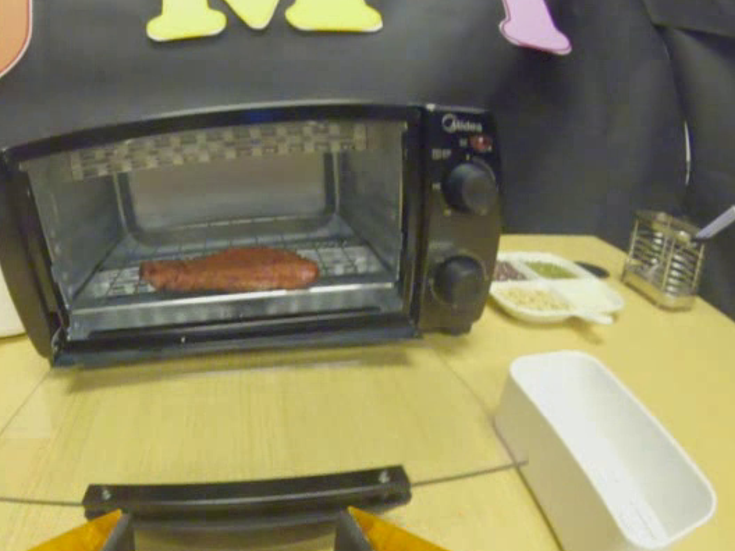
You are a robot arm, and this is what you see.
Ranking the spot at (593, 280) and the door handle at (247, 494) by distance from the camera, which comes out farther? spot at (593, 280)
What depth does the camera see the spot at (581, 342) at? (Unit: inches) 14.0
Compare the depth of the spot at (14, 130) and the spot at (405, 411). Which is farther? spot at (14, 130)
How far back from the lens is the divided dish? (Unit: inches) 16.9
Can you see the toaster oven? yes
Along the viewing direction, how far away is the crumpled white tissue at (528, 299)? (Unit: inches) no crumpled white tissue in this image
